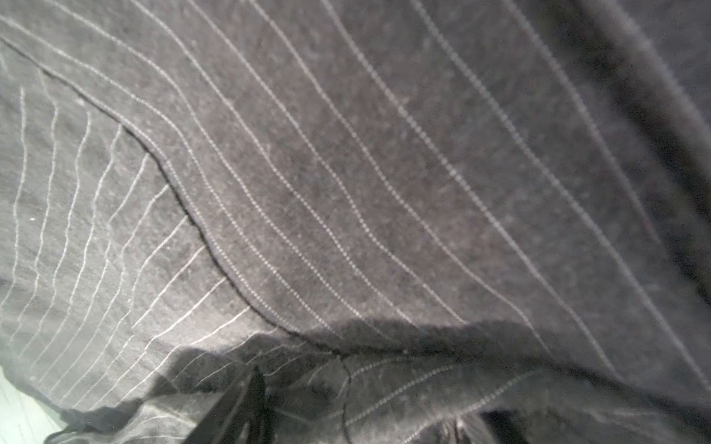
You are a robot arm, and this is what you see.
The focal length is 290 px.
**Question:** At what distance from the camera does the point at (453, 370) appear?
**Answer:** Measured from the camera, the point at (453, 370) is 0.075 metres away.

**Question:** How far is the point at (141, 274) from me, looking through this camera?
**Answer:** The z-distance from the camera to the point at (141, 274) is 0.103 metres.

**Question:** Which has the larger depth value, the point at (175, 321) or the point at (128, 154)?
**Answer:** Between the point at (175, 321) and the point at (128, 154), the object deeper in the scene is the point at (175, 321).

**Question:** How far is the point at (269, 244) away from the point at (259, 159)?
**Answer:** A string stretched from the point at (269, 244) to the point at (259, 159) would measure 0.024 metres.

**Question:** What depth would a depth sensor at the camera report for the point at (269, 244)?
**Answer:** Relative to the camera, the point at (269, 244) sits at a depth of 0.084 metres.

